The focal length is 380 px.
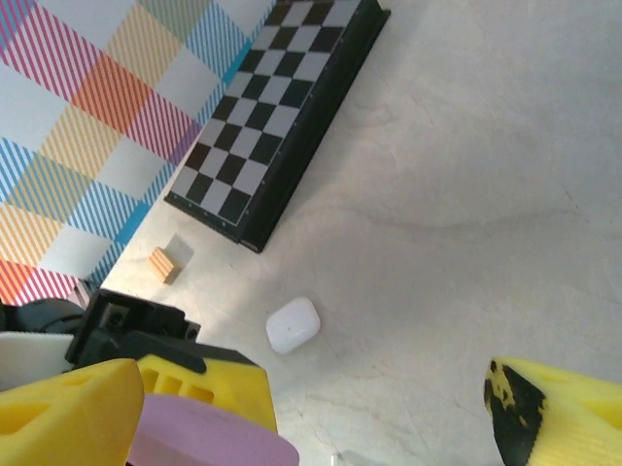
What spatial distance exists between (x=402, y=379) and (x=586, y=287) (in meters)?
0.161

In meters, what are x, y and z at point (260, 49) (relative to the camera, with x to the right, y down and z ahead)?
(-0.065, -0.267, 0.547)

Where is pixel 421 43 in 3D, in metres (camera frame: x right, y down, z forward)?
(0.136, -0.227, 0.449)

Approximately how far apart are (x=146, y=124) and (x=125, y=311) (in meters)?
0.533

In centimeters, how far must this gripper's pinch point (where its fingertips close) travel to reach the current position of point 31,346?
13.3

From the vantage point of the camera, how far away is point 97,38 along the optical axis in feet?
1.751

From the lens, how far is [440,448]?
30.0 centimetres

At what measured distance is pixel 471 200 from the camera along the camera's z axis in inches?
13.90

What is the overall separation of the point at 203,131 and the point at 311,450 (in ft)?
1.415

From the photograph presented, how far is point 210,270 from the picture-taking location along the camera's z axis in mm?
507

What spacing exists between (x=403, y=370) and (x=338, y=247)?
0.464 feet

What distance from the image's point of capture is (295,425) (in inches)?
14.57

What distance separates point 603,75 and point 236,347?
1.465 ft

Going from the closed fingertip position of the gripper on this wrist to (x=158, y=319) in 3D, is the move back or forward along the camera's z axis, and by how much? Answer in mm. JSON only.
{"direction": "forward", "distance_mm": 98}

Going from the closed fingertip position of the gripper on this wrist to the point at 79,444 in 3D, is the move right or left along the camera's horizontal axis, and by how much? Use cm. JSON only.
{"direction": "left", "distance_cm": 4.4}

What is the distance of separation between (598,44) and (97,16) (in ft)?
1.951

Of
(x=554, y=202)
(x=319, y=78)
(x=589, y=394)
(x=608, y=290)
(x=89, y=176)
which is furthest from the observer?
(x=89, y=176)

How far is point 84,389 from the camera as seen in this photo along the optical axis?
2.89 inches

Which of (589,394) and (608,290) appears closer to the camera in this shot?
(589,394)

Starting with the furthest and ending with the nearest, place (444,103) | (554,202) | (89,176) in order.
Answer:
(89,176) > (444,103) > (554,202)

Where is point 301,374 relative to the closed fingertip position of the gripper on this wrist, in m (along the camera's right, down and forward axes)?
(-0.006, 0.107, 0.293)

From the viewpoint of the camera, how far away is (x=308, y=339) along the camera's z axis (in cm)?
38.9

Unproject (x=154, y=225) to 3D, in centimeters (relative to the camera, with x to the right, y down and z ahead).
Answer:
(-24.4, -1.4, 61.1)

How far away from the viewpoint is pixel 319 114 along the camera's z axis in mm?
464

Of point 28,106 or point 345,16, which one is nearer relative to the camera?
point 345,16

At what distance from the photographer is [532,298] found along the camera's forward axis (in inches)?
11.85

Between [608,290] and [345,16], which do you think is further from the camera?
[345,16]
